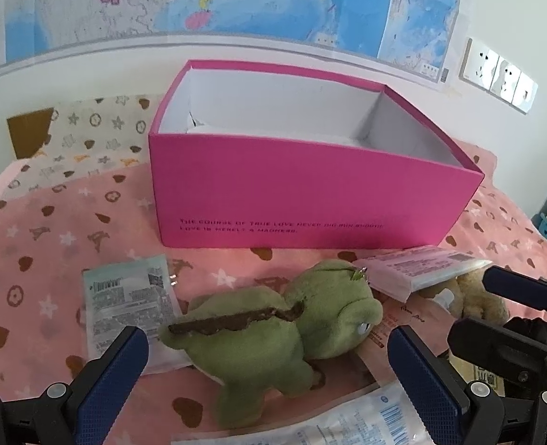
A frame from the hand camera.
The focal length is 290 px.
how much behind the spot at pixel (494, 276) is the spot at pixel (365, 123) 265 mm.
Which has the lower depth value, the spot at pixel (159, 267) or the spot at pixel (427, 33)? The spot at pixel (159, 267).
Check whether the spot at pixel (277, 382) lies at a greater depth than the spot at pixel (413, 173). No.
Please tell me the depth of the spot at pixel (300, 161) as seen from the camera. 189 mm.
